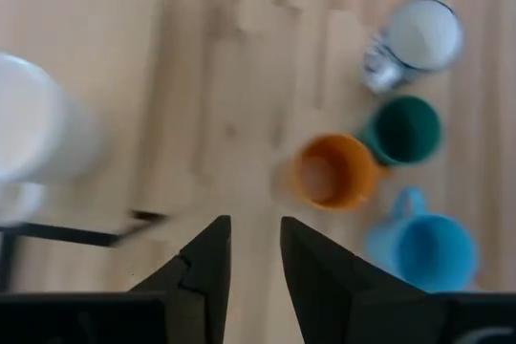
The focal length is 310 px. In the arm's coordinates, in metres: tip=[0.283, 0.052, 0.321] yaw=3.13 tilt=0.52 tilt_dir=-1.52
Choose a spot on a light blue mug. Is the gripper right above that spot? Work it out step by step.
Light blue mug: at (421, 247)
Going straight down, the gripper lands at: (245, 229)
Offset right in the picture ≈ 0.230 m
Offset up in the picture ≈ -0.025 m
Picture right, in the arm's axes = (cos(yaw), sin(yaw)) = (cos(3.13), sin(3.13)) = (-1.000, 0.012)
Picture up, in the arm's axes = (-sin(yaw), cos(yaw)) = (-0.012, -1.000)
Move = offset right * picture right + offset up * picture up = 0.230 * (-1.000, 0.012) + (-0.025) * (-0.012, -1.000) = (-0.230, 0.028) m
New position = tip + move = (0.283, 0.052) + (-0.230, 0.028) = (0.053, 0.080) m
Length of the move = sqrt((-0.230)^2 + 0.028^2) = 0.232 m
Lined up (within 0.02 m)? 0.232 >= 0.02, so no
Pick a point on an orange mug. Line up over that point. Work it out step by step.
Orange mug: at (336, 175)
Going straight down, the gripper lands at: (245, 229)
Offset right in the picture ≈ 0.125 m
Offset up in the picture ≈ 0.072 m
Picture right, in the arm's axes = (cos(yaw), sin(yaw)) = (cos(3.13), sin(3.13)) = (-1.000, 0.012)
Picture up, in the arm's axes = (-sin(yaw), cos(yaw)) = (-0.012, -1.000)
Move = offset right * picture right + offset up * picture up = 0.125 * (-1.000, 0.012) + 0.072 * (-0.012, -1.000) = (-0.126, -0.070) m
New position = tip + move = (0.283, 0.052) + (-0.126, -0.070) = (0.157, -0.018) m
Length of the move = sqrt((-0.126)^2 + (-0.070)^2) = 0.144 m
Already lined up (within 0.02 m)? 0.144 >= 0.02, so no
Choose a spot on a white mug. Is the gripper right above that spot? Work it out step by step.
White mug: at (18, 137)
Going straight down, the gripper lands at: (245, 229)
Offset right in the picture ≈ -0.156 m
Offset up in the picture ≈ 0.062 m
Picture right, in the arm's axes = (cos(yaw), sin(yaw)) = (cos(3.13), sin(3.13)) = (-1.000, 0.012)
Picture up, in the arm's axes = (-sin(yaw), cos(yaw)) = (-0.012, -1.000)
Move = offset right * picture right + offset up * picture up = -0.156 * (-1.000, 0.012) + 0.062 * (-0.012, -1.000) = (0.155, -0.064) m
New position = tip + move = (0.283, 0.052) + (0.155, -0.064) = (0.438, -0.012) m
Length of the move = sqrt(0.155^2 + (-0.064)^2) = 0.168 m
Lined up (within 0.02 m)? 0.168 >= 0.02, so no
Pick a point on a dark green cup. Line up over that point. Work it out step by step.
Dark green cup: at (400, 135)
Going straight down, the gripper lands at: (245, 229)
Offset right in the picture ≈ 0.203 m
Offset up in the picture ≈ 0.119 m
Picture right, in the arm's axes = (cos(yaw), sin(yaw)) = (cos(3.13), sin(3.13)) = (-1.000, 0.012)
Picture up, in the arm's axes = (-sin(yaw), cos(yaw)) = (-0.012, -1.000)
Move = offset right * picture right + offset up * picture up = 0.203 * (-1.000, 0.012) + 0.119 * (-0.012, -1.000) = (-0.204, -0.117) m
New position = tip + move = (0.283, 0.052) + (-0.204, -0.117) = (0.079, -0.065) m
Length of the move = sqrt((-0.204)^2 + (-0.117)^2) = 0.235 m
Already lined up (within 0.02 m)? 0.235 >= 0.02, so no
